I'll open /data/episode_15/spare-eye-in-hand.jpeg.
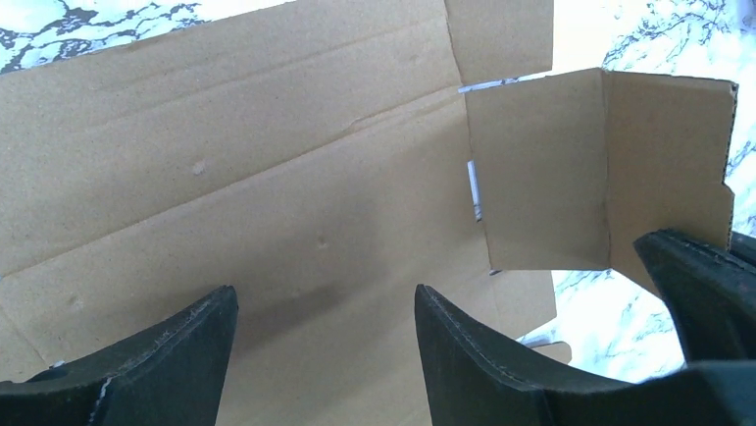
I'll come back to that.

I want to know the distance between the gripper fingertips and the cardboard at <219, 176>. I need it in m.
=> 0.054
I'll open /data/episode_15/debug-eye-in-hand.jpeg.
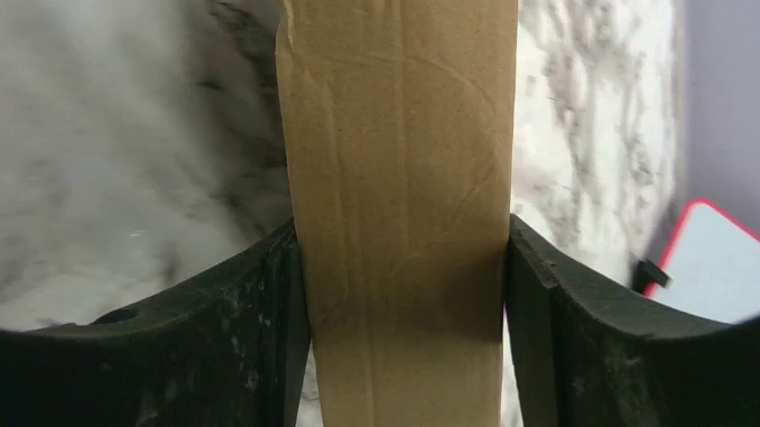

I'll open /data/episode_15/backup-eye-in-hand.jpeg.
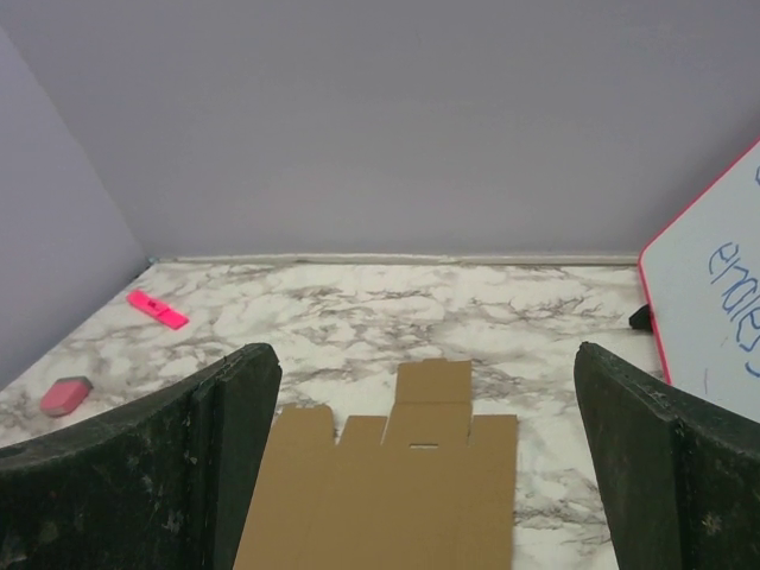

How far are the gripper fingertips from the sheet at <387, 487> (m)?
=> 0.389
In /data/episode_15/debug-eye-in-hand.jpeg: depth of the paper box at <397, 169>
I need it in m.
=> 0.113
